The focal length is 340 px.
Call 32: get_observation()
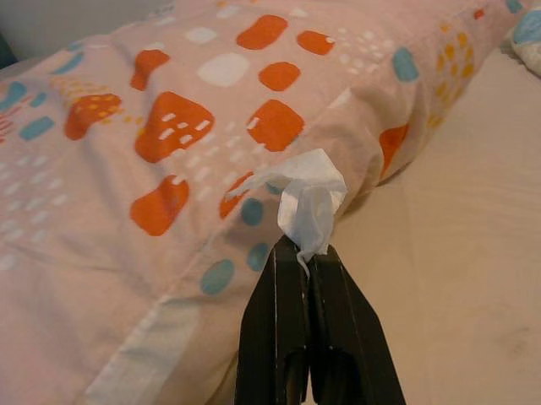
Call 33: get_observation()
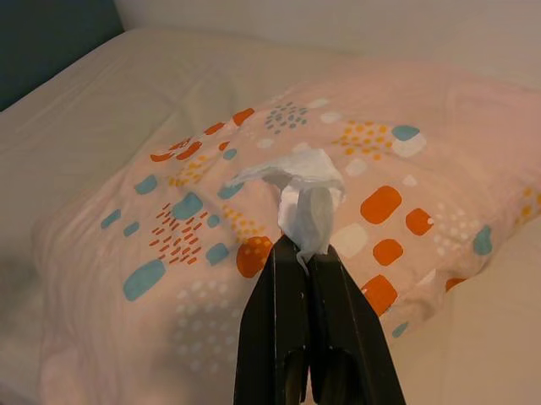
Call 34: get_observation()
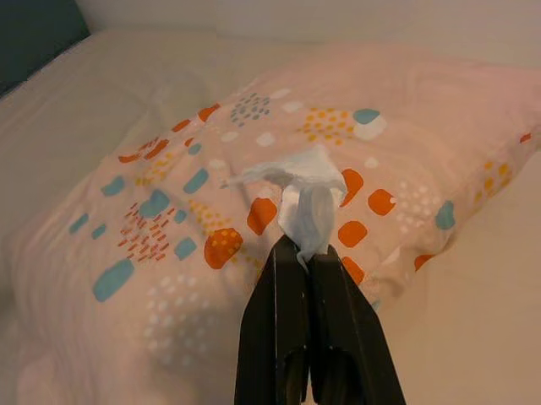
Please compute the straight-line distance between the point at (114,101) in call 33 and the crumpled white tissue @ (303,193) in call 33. 768 mm
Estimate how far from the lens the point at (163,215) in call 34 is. 306 mm
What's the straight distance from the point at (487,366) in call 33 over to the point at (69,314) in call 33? 404 mm
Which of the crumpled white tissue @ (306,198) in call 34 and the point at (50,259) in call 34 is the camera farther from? the point at (50,259) in call 34
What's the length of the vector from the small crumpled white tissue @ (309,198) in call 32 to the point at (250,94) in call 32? 110 mm
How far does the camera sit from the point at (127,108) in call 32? 184 mm
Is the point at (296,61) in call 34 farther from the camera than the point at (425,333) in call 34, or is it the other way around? the point at (296,61) in call 34
